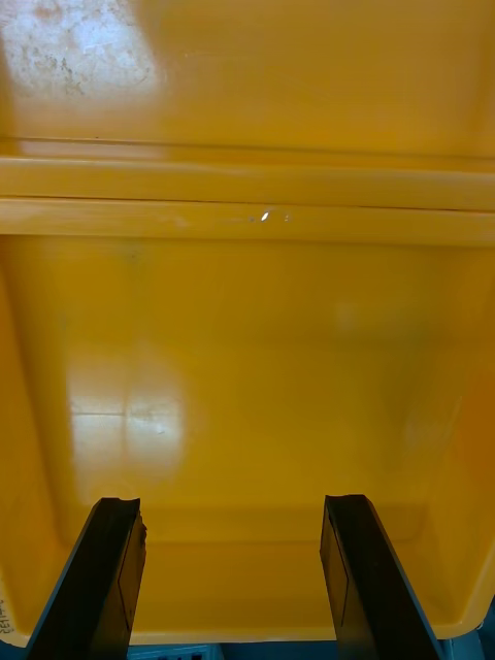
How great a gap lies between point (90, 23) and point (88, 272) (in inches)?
4.89

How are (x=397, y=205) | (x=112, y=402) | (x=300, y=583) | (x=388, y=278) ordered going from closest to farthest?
(x=397, y=205), (x=388, y=278), (x=112, y=402), (x=300, y=583)

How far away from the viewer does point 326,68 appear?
0.200m

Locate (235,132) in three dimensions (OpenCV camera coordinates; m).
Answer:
(-0.001, -0.098, 0.211)

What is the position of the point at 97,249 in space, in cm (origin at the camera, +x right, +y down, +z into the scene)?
(-8.1, -4.1, 23.3)

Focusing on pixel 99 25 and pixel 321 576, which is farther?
pixel 321 576

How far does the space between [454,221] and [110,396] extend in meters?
0.227

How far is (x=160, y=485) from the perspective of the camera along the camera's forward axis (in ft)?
1.018

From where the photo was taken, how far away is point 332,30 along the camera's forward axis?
194 millimetres

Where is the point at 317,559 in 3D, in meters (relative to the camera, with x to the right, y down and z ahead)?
(0.065, 0.197, 0.330)

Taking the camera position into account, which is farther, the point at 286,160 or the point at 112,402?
the point at 112,402

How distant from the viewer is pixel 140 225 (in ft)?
0.545

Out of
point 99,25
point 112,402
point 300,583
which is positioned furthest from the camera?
point 300,583

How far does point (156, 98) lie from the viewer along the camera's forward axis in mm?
203

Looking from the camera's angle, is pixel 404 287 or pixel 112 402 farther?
pixel 112 402

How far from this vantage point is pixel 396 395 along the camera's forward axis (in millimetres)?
282

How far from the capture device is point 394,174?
16.1cm

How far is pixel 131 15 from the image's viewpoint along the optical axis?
0.619 ft

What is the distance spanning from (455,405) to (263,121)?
0.232m

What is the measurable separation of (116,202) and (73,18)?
0.336ft

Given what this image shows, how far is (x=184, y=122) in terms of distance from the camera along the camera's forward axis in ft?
0.683

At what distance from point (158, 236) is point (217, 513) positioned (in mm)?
245

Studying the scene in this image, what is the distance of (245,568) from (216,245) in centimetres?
26.0
